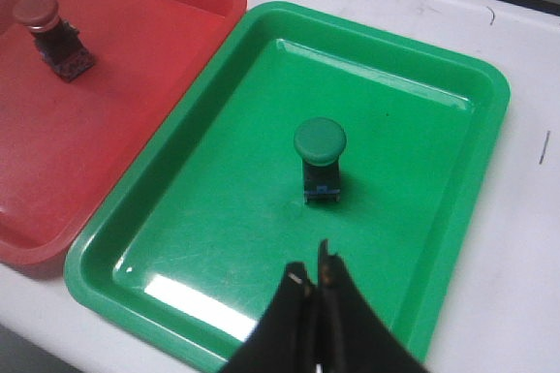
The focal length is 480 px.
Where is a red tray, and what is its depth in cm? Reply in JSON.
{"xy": [153, 18], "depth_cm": 50.8}
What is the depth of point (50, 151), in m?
0.43
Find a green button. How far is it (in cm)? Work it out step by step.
Position in the image: (320, 137)
Edges: (296, 129), (341, 152)
Apparent span = √((341 − 296)² + (152 − 129)²) = 51 px
Physical span ≈ 3.7 cm
Depth = focal length × physical span / apparent span = 480 × 3.7 / 51 = 34.8 cm
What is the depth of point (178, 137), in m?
0.41
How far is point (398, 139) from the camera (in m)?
0.42
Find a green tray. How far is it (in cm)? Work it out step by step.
Position in the image: (184, 251)
Edges: (144, 151), (458, 254)
Apparent span = √((458 − 144)² + (254 − 151)²) = 330 px
Physical span ≈ 25.7 cm
Depth = focal length × physical span / apparent span = 480 × 25.7 / 330 = 37.4 cm
